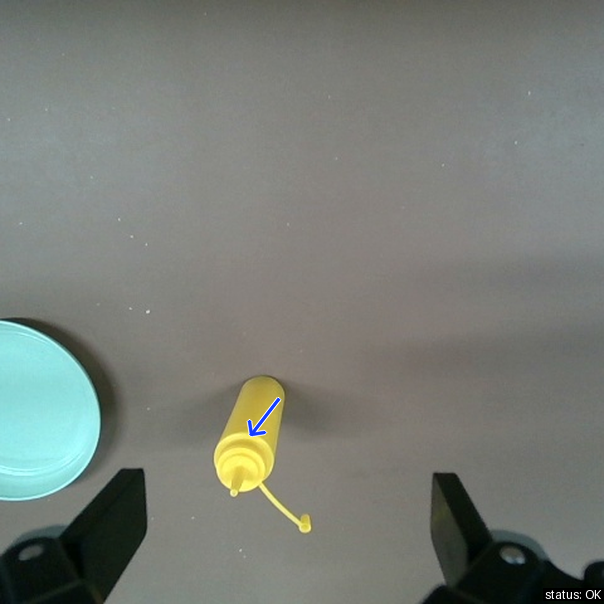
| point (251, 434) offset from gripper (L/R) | 0.046 metres to the left |
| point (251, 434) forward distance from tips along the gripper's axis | 0.215 metres |
